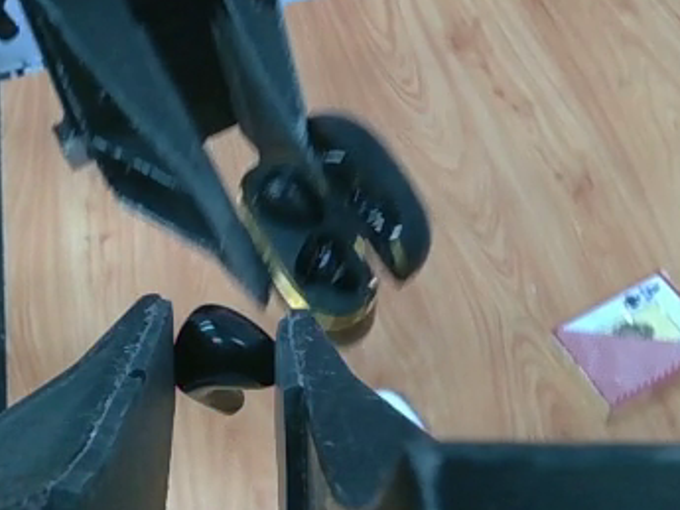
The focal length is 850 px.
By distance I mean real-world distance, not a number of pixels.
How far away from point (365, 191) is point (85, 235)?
524 millimetres

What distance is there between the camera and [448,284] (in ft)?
2.090

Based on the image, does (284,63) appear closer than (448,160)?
Yes

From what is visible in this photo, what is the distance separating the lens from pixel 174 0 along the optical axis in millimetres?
251

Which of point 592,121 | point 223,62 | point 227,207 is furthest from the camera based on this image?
point 592,121

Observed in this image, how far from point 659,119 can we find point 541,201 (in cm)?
12.5

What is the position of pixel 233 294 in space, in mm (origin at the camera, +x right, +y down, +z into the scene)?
(-83, 30, 647)

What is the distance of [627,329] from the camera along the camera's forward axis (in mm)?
583

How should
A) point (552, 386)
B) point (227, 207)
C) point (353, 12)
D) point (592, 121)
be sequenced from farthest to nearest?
point (353, 12) > point (592, 121) > point (552, 386) > point (227, 207)

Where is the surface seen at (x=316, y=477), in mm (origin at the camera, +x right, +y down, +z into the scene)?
(-2, 21, 80)

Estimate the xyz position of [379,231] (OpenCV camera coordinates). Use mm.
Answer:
(9, -6, 213)

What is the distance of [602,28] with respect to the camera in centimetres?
75.4

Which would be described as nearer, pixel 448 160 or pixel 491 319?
pixel 491 319

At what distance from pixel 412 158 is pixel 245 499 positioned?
0.991 feet

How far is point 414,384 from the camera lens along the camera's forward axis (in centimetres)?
59.7

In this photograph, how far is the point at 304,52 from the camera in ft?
2.545

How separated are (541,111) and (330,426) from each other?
0.659 metres

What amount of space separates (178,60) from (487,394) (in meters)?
0.391

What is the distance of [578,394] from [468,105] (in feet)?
0.867

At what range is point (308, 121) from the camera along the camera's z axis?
0.233 metres

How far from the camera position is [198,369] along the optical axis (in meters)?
0.139

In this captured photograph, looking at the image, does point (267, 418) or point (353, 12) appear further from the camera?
point (353, 12)

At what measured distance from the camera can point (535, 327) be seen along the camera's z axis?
61.2 cm
